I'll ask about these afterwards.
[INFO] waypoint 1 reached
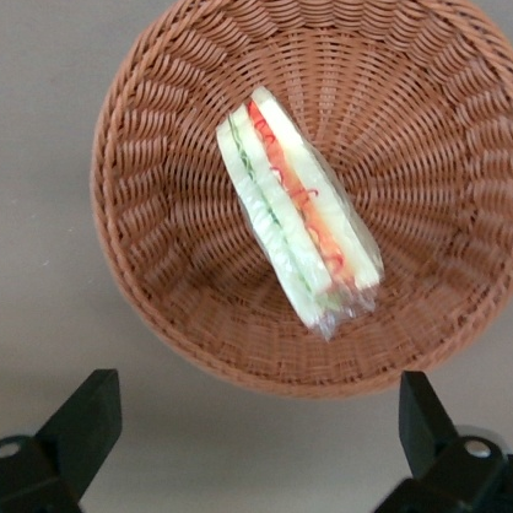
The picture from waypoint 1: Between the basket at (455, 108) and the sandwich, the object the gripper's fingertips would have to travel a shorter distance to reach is the sandwich.
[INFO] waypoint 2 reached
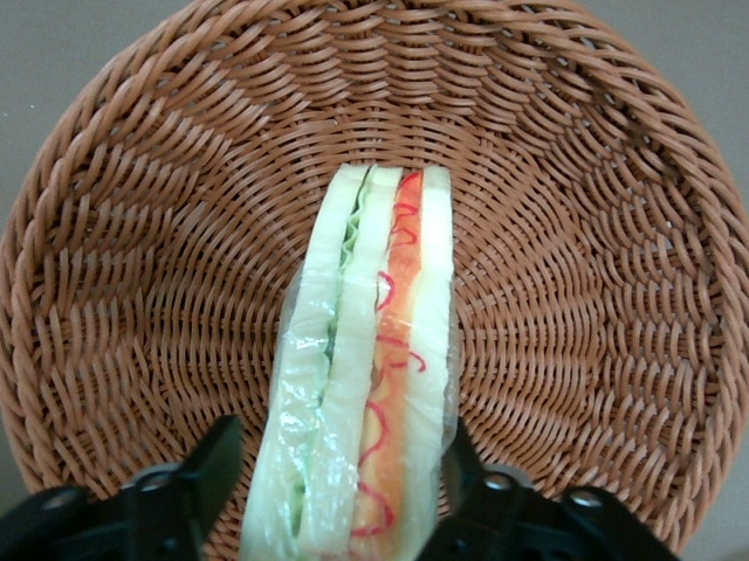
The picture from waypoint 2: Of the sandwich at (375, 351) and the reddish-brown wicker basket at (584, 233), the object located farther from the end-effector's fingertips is the reddish-brown wicker basket.
